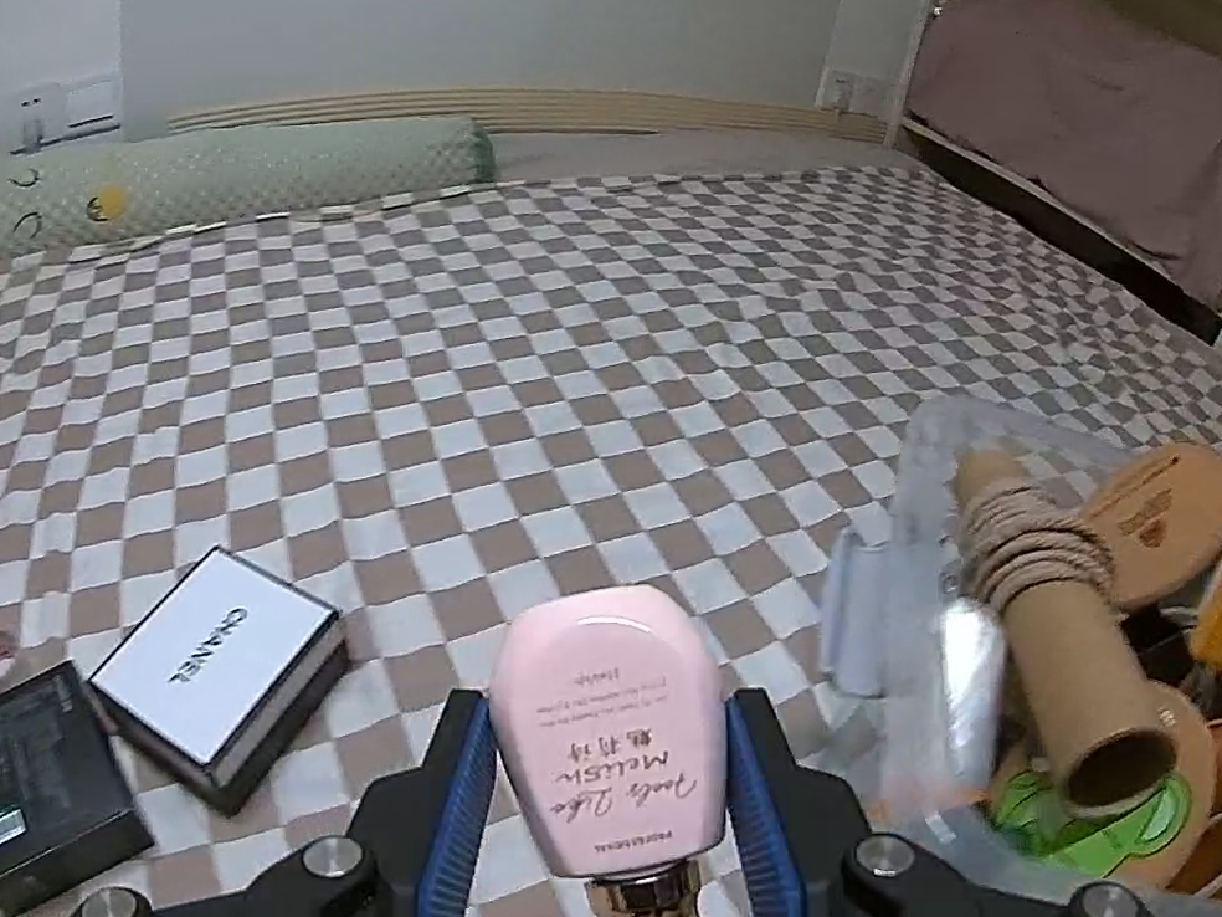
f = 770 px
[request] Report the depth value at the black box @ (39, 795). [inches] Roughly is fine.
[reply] 11 inches.
